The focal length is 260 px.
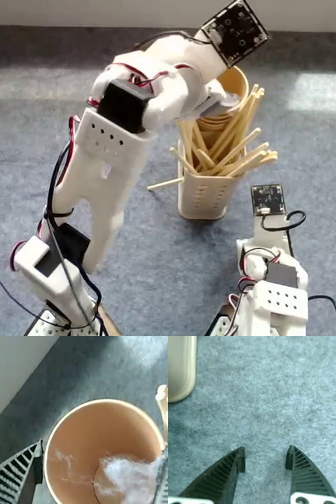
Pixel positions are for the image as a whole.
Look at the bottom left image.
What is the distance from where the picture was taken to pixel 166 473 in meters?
0.107

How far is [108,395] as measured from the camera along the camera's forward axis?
0.421m

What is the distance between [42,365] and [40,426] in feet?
0.393

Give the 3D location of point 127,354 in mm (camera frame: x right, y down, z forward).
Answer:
(73, -110, 446)

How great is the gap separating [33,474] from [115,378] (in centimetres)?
33.4

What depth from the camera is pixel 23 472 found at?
0.112m

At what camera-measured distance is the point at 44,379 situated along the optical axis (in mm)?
479

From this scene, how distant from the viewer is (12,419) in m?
0.462

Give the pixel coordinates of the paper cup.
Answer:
[87,439]

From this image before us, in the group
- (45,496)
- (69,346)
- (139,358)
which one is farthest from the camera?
(69,346)

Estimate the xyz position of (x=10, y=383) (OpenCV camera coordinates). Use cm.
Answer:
(-12.6, -6.3, 44.0)

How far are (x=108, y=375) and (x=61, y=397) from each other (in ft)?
0.282

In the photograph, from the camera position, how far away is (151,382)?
408 mm

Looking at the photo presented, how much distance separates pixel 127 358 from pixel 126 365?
0.014m

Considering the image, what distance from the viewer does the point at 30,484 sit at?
0.374 ft

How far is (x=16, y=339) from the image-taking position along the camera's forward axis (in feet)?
1.341

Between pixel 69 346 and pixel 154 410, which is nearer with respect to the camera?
pixel 154 410

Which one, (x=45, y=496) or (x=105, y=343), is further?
(x=105, y=343)
